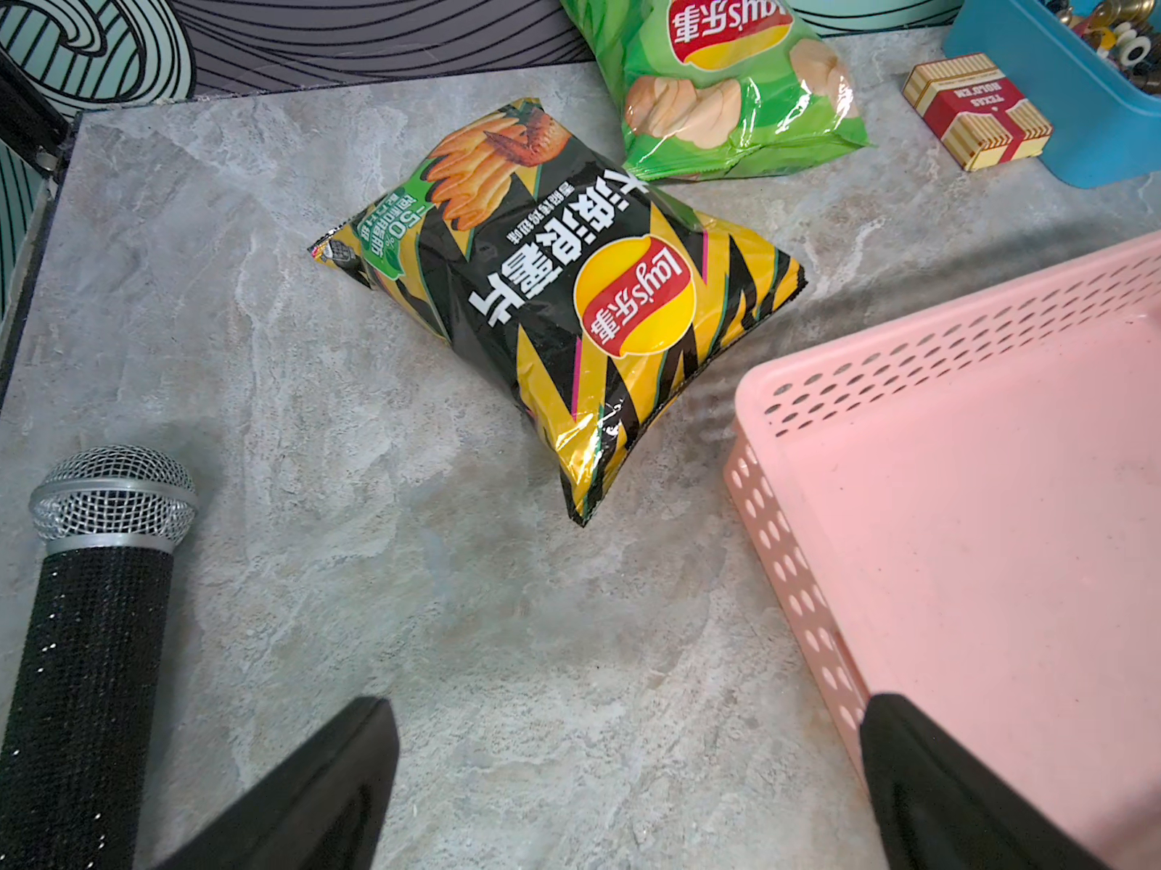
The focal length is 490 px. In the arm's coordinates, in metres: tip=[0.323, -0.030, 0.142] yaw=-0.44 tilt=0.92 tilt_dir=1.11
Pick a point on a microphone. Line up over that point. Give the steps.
Microphone: at (111, 505)
Going straight down, the gripper lands at: (620, 706)
Error right in the image ≈ -0.202 m
Error up in the image ≈ 0.068 m
Image right, in the arm's axes = (cos(yaw), sin(yaw)) = (cos(-0.44), sin(-0.44)) = (0.905, -0.426)
Image up, in the arm's axes = (-sin(yaw), cos(yaw)) = (0.426, 0.905)
Move = error right · image right + error up · image up = -0.202 · (0.905, -0.426) + 0.068 · (0.426, 0.905) = (-0.154, 0.148) m
New position = tip + move = (0.323, -0.030) + (-0.154, 0.148) = (0.169, 0.118) m
Distance to move = √((-0.154)² + 0.148²) = 0.214 m
Lined up to begin with (within 0.02 m)? 0.214 ≥ 0.02, so no
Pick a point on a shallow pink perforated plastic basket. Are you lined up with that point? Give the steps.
Shallow pink perforated plastic basket: at (1030, 478)
Going straight down, the gripper lands at: (620, 706)
Error right in the image ≈ 0.225 m
Error up in the image ≈ 0.102 m
Image right, in the arm's axes = (cos(yaw), sin(yaw)) = (cos(-0.44), sin(-0.44)) = (0.905, -0.426)
Image up, in the arm's axes = (-sin(yaw), cos(yaw)) = (0.426, 0.905)
Move = error right · image right + error up · image up = 0.225 · (0.905, -0.426) + 0.102 · (0.426, 0.905) = (0.247, -0.004) m
New position = tip + move = (0.323, -0.030) + (0.247, -0.004) = (0.570, -0.034) m
Distance to move = √(0.247² + (-0.004)²) = 0.247 m
Lined up (within 0.02 m)? 0.247 ≥ 0.02, so no
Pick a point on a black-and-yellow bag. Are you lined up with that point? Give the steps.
Black-and-yellow bag: at (580, 285)
Going straight down, the gripper lands at: (620, 706)
Error right in the image ≈ -0.019 m
Error up in the image ≈ 0.163 m
Image right, in the arm's axes = (cos(yaw), sin(yaw)) = (cos(-0.44), sin(-0.44)) = (0.905, -0.426)
Image up, in the arm's axes = (-sin(yaw), cos(yaw)) = (0.426, 0.905)
Move = error right · image right + error up · image up = -0.019 · (0.905, -0.426) + 0.163 · (0.426, 0.905) = (0.052, 0.156) m
New position = tip + move = (0.323, -0.030) + (0.052, 0.156) = (0.375, 0.126) m
Distance to move = √(0.052² + 0.156²) = 0.164 m
Lined up (within 0.02 m)? 0.164 ≥ 0.02, so no
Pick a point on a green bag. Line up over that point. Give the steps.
Green bag: at (731, 88)
Going straight down, the gripper lands at: (620, 706)
Error right in the image ≈ 0.065 m
Error up in the image ≈ 0.306 m
Image right, in the arm's axes = (cos(yaw), sin(yaw)) = (cos(-0.44), sin(-0.44)) = (0.905, -0.426)
Image up, in the arm's axes = (-sin(yaw), cos(yaw)) = (0.426, 0.905)
Move = error right · image right + error up · image up = 0.065 · (0.905, -0.426) + 0.306 · (0.426, 0.905) = (0.189, 0.249) m
New position = tip + move = (0.323, -0.030) + (0.189, 0.249) = (0.512, 0.219) m
Distance to move = √(0.189² + 0.249²) = 0.313 m
Lined up to begin with (within 0.02 m)? 0.313 ≥ 0.02, so no
